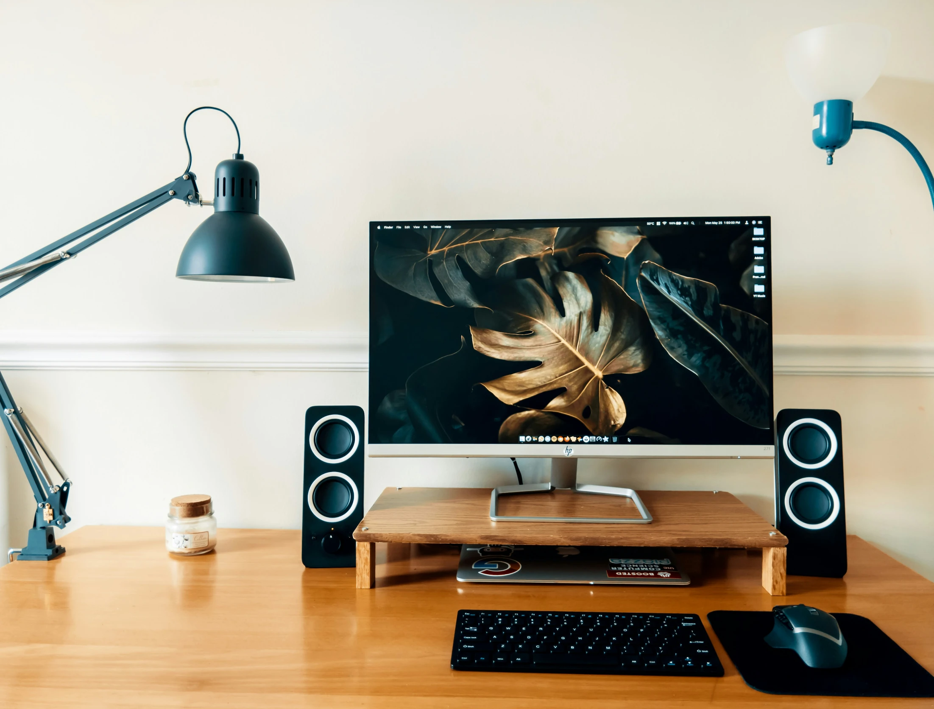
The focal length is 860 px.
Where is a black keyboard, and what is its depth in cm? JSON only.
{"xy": [584, 643], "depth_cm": 91.0}
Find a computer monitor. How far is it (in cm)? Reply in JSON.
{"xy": [572, 337], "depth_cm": 116.3}
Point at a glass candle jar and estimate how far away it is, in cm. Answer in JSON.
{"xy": [190, 525], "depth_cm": 118.2}
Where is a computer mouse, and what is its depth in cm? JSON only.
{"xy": [808, 635], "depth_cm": 88.7}
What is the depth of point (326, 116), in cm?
130.5
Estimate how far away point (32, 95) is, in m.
1.324
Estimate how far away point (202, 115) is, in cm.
131.6
